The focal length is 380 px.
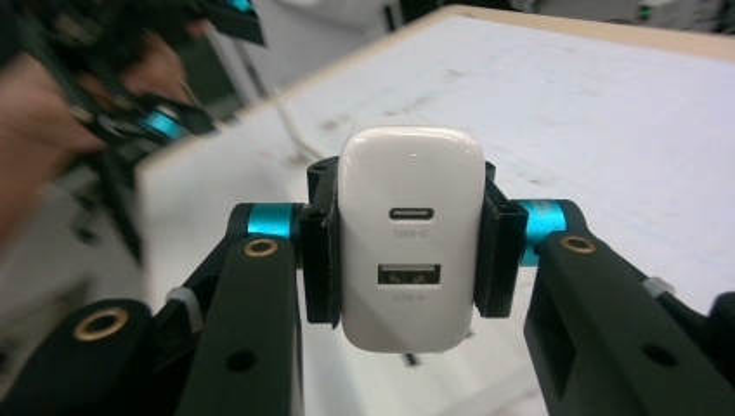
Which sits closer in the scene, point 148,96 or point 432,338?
point 432,338

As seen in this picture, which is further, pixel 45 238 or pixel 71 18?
pixel 45 238

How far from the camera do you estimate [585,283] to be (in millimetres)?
66

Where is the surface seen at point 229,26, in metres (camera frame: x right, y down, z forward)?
(-0.092, -0.122, 0.252)

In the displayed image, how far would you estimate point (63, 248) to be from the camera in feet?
6.329

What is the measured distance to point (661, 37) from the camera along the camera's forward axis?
369mm

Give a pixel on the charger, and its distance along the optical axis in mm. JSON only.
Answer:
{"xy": [411, 234], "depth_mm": 91}

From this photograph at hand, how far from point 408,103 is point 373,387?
32.1 centimetres

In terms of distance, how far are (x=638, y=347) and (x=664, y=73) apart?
0.373m

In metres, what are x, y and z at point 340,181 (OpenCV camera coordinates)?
(-0.006, -0.006, 0.090)

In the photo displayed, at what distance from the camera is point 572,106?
327mm

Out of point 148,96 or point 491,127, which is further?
point 491,127

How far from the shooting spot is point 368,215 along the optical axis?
0.090m

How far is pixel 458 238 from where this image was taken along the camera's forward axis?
0.091 metres

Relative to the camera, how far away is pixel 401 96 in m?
0.437

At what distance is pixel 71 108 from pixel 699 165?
388 millimetres

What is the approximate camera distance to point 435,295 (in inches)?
3.72

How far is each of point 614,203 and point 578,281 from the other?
213 mm
